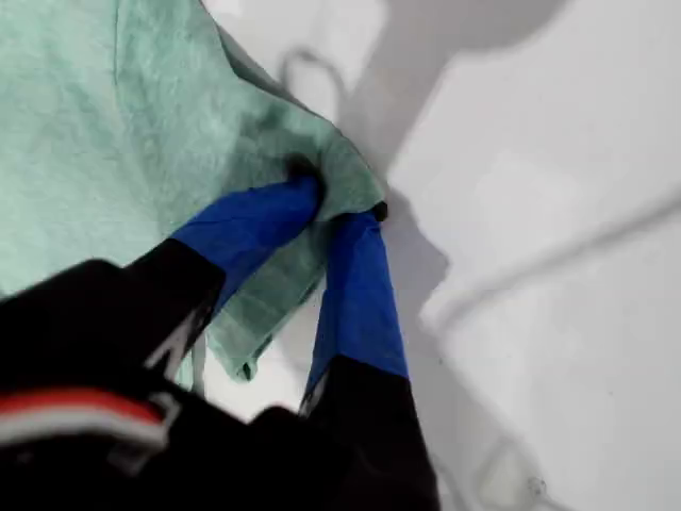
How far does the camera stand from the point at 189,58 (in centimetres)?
17.7
